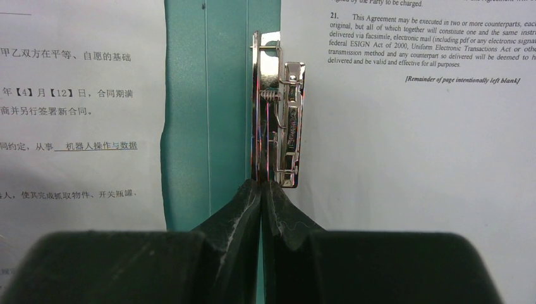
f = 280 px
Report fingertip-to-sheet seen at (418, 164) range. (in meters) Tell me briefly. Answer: I estimate 0.103 metres.
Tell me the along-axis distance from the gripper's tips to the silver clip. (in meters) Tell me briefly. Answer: The silver clip: 0.033 metres.
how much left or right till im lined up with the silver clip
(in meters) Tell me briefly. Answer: Maybe 0.010 metres right.
